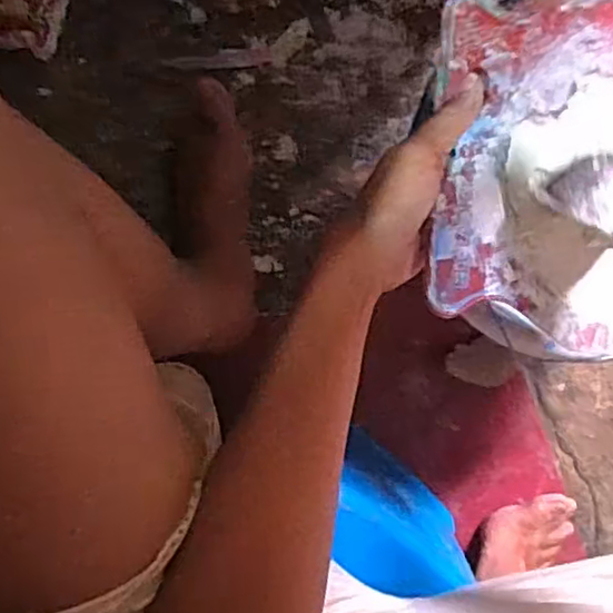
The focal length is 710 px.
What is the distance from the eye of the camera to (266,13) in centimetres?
60.6

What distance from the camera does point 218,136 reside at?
0.610 m

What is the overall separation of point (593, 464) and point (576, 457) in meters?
0.018

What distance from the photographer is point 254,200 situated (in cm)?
61.6

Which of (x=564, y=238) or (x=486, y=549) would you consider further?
(x=486, y=549)

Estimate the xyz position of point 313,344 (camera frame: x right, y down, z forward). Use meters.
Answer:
(0.003, 0.018, 0.353)

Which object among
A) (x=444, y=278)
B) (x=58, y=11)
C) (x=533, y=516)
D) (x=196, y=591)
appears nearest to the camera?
(x=196, y=591)

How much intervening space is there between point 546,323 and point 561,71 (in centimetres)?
14.4

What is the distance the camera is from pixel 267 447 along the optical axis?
0.334 meters

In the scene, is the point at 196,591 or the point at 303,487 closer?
the point at 196,591

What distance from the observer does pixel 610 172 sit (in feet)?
1.251

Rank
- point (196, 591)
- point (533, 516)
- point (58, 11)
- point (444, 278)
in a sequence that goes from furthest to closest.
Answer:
point (533, 516)
point (58, 11)
point (444, 278)
point (196, 591)

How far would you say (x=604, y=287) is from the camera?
42.1 cm

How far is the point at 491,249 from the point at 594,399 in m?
0.342

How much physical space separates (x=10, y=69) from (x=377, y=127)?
305mm

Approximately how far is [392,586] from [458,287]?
221 millimetres

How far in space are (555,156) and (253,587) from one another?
0.889 ft

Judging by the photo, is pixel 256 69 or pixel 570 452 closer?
pixel 256 69

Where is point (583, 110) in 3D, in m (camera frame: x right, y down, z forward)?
(0.154, -0.109, 0.397)

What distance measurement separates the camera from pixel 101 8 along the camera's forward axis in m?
0.581

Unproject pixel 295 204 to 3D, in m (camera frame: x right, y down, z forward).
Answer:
(-0.010, -0.090, 0.623)

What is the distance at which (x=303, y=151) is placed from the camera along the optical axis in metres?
0.622

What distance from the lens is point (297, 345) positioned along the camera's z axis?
350mm
